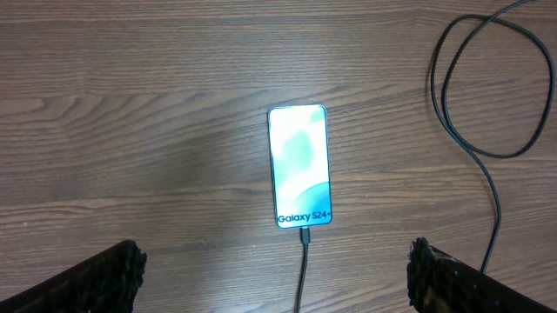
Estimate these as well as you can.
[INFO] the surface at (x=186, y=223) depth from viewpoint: 14 inches
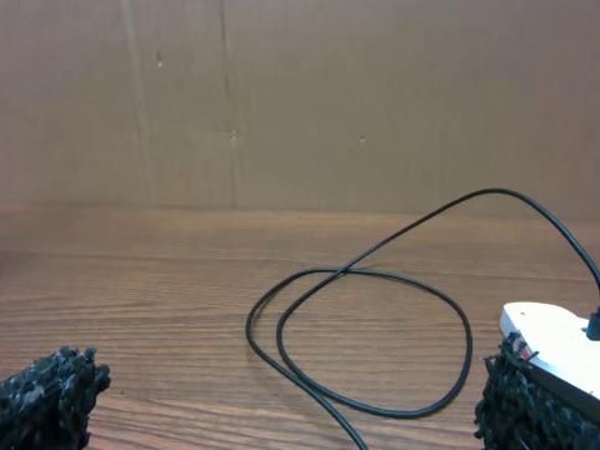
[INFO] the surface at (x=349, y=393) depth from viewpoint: 13 inches
